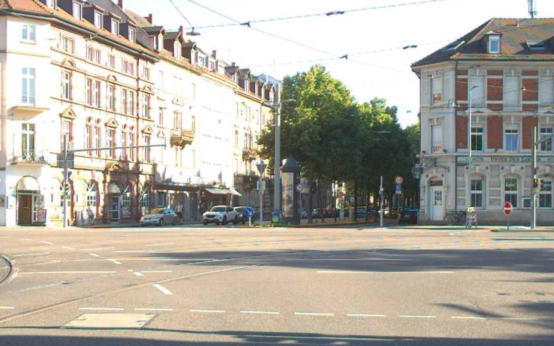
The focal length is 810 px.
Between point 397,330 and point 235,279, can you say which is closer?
point 397,330

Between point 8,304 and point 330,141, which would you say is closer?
point 8,304

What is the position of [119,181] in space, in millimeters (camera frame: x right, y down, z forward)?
(-13413, 682, 69633)

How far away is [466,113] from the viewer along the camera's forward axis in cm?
5773

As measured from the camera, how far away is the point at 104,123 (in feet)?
222

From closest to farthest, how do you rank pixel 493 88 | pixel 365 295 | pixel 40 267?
pixel 365 295, pixel 40 267, pixel 493 88

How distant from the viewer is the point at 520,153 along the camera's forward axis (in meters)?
57.6

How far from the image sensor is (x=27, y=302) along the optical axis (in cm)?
1117

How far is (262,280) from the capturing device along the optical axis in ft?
48.1

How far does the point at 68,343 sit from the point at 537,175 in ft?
176

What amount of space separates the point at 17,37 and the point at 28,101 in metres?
4.34

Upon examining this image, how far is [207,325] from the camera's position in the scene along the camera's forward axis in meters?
9.45

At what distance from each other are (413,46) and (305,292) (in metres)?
11.5

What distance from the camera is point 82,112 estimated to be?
6392 centimetres

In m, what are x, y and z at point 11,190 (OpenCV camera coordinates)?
(-18.61, 1.20, 57.28)

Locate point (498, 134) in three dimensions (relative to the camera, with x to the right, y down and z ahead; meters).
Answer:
(15.75, -2.58, 57.86)

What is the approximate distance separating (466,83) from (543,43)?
6.90m

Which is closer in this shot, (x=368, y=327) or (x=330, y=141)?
(x=368, y=327)

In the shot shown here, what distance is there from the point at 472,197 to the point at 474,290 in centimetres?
4567

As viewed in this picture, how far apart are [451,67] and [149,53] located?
29.5 meters

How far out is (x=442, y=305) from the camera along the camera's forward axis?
1173 centimetres

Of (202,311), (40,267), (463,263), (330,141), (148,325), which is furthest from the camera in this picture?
(330,141)

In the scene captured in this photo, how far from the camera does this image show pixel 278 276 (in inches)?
606
